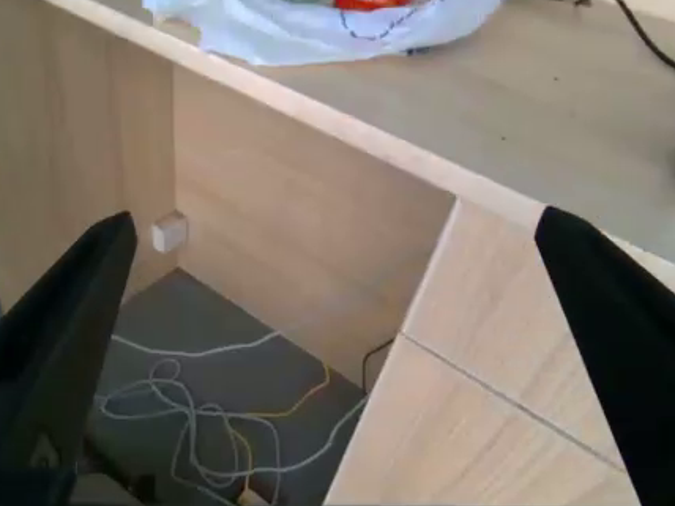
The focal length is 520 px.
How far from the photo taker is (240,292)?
4.686ft

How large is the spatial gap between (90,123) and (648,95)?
95.6 cm

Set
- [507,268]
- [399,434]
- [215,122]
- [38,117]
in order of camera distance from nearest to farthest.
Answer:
1. [507,268]
2. [399,434]
3. [38,117]
4. [215,122]

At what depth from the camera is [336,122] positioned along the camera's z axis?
31.4 centimetres

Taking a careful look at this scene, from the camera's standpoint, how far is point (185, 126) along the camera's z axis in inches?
46.99

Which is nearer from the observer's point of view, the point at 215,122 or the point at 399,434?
the point at 399,434

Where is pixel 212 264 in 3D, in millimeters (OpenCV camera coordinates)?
(-354, 31, 1435)

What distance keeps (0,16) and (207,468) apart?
97.8cm

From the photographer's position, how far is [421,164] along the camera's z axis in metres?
0.31

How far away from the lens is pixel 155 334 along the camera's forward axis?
136.7cm

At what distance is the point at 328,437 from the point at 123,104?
0.89 m

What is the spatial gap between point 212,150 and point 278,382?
1.989 feet

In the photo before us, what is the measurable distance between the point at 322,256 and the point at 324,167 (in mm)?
226

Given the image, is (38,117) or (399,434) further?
(38,117)

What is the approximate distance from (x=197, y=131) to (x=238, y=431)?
717 mm

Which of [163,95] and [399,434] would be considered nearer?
[399,434]

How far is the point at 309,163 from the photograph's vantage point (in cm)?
105.7

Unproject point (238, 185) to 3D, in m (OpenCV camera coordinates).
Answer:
(-0.233, -0.160, 1.204)

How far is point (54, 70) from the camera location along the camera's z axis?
2.902 ft

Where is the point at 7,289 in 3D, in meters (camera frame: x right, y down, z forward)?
(-0.679, 0.075, 1.014)

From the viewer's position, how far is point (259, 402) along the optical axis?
4.218ft

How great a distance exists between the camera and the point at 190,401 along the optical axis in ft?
4.14

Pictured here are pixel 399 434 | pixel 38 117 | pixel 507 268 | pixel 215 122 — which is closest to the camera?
pixel 507 268
